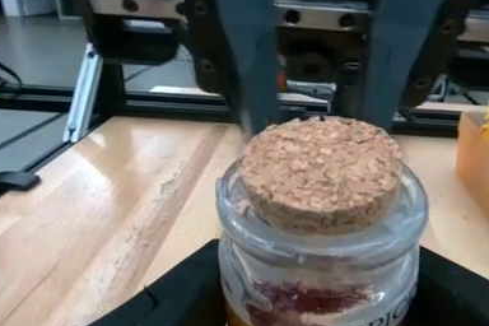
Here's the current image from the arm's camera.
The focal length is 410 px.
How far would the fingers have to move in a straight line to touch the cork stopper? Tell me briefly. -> Estimated at 4.1 cm.
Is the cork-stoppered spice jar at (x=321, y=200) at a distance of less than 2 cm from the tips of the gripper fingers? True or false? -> false
